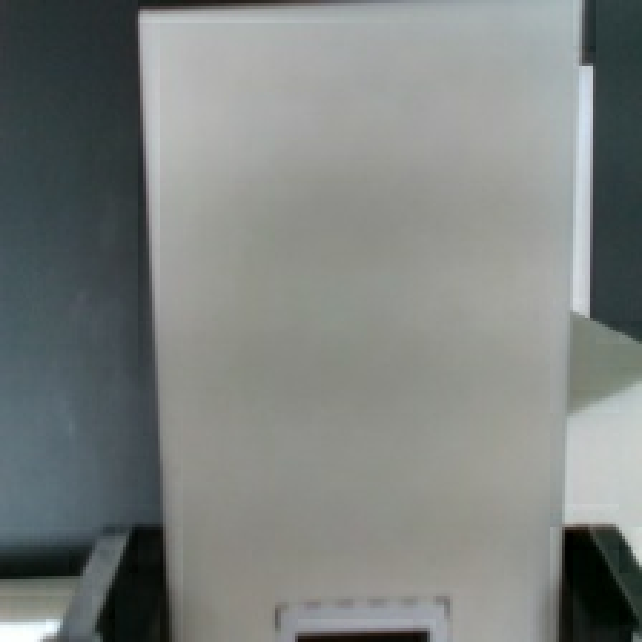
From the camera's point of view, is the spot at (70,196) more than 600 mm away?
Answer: No
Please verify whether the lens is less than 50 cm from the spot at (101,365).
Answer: Yes
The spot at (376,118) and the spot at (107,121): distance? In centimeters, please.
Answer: 23 cm
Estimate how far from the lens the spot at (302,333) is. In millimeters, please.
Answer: The depth is 71 mm.
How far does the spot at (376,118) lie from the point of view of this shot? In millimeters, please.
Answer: Somewhere near 66 mm.
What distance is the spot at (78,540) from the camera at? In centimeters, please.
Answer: It's 27 cm away.
